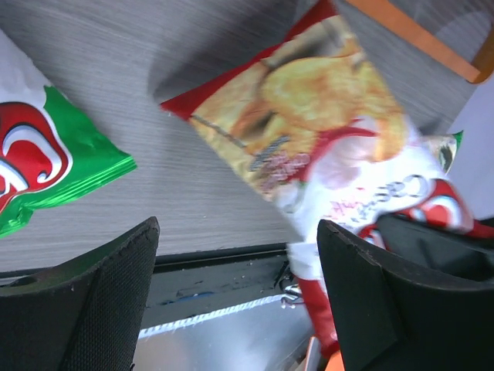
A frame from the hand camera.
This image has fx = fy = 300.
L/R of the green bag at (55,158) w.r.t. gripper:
Left.
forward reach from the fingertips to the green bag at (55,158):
1.9 inches.
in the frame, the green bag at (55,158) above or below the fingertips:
Above.
